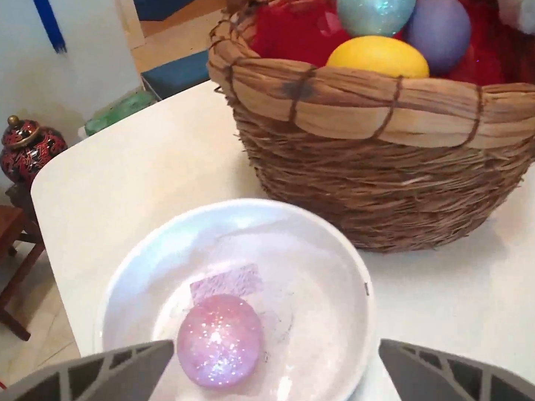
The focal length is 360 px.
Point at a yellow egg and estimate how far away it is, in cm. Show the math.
Location: (382, 55)
Edges: (336, 48), (427, 62)
Size in the image = sqrt((427 - 336)^2 + (62 - 48)^2) = 92 px
True size: about 4.6 cm
Depth = focal length * true size / size in the image = 360 * 4.6 / 92 = 18.0 cm
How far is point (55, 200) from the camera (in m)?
0.312
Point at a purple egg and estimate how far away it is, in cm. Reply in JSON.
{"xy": [439, 27], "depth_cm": 18.1}
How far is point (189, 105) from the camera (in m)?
0.388
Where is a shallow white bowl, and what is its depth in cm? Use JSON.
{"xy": [313, 296], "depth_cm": 21.4}
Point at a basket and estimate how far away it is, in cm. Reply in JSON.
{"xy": [406, 162], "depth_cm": 17.3}
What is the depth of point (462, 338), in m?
0.209
